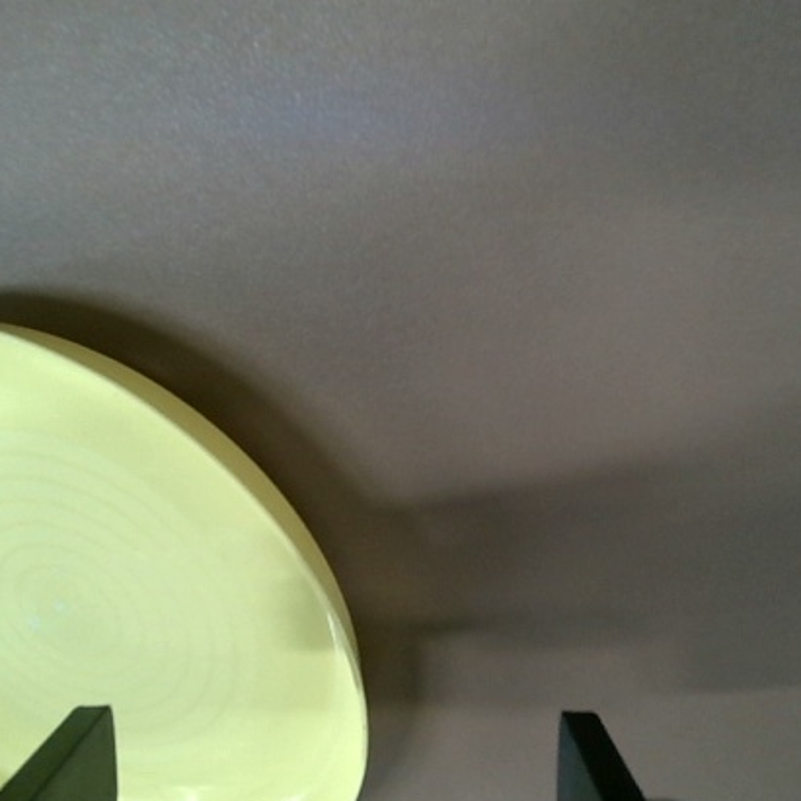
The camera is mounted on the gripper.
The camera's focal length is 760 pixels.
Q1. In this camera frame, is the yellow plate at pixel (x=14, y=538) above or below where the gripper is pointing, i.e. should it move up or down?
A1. up

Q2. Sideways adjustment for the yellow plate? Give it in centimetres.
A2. 8.7 cm left

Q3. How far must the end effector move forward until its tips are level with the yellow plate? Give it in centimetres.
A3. around 3.5 cm

